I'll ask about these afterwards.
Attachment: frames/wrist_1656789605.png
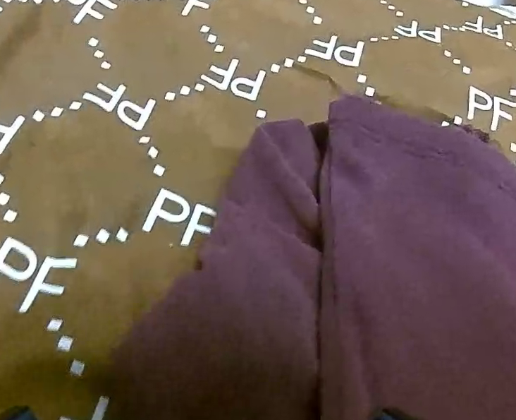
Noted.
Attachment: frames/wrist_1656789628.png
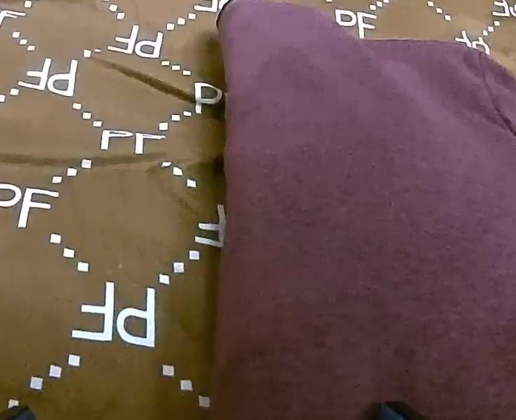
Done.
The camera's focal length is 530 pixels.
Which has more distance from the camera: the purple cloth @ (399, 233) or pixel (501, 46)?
Pixel (501, 46)

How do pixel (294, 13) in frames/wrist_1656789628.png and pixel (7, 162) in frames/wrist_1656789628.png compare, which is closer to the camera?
Pixel (7, 162) in frames/wrist_1656789628.png

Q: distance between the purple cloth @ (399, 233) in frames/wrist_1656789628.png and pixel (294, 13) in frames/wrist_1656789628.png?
Approx. 147 mm

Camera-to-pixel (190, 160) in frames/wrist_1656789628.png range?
Approx. 264 mm

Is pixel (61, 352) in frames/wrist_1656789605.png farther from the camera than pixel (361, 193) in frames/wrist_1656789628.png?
No

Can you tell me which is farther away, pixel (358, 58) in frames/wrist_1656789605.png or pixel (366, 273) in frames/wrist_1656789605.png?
Pixel (358, 58) in frames/wrist_1656789605.png

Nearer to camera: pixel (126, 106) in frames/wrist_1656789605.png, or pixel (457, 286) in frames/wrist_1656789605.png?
Pixel (457, 286) in frames/wrist_1656789605.png

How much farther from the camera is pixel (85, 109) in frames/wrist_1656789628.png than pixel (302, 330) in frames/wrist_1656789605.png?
102 mm

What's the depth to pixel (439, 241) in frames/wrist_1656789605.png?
Approx. 212 mm

